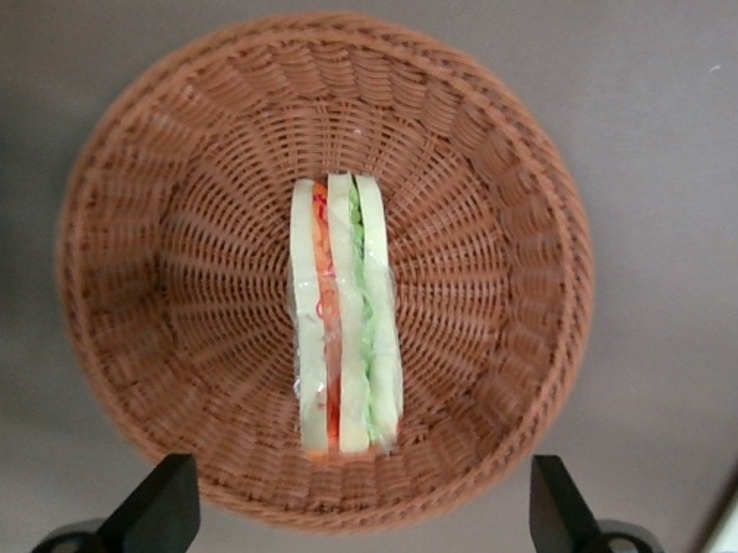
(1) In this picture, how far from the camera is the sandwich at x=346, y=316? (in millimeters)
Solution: 294mm
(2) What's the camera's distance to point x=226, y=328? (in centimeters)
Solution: 36.0cm
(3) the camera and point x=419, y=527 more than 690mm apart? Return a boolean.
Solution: false
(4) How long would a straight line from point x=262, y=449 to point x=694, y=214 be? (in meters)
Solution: 0.305m
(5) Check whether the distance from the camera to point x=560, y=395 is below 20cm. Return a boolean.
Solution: false
